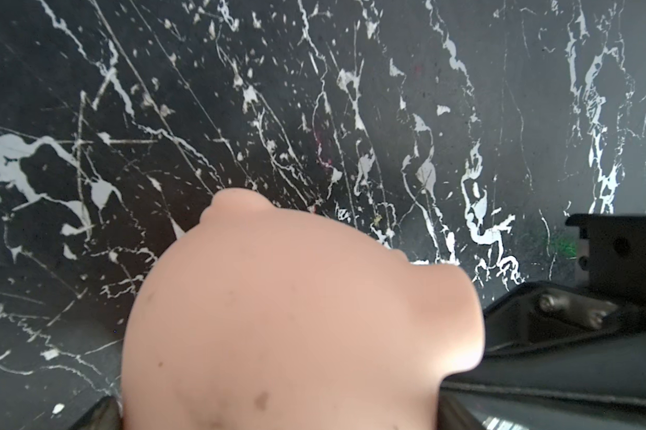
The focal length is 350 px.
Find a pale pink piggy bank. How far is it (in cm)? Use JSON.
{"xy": [295, 340], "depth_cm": 7.7}
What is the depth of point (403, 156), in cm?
19.1
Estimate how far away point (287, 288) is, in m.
0.081
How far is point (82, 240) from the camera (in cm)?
13.0
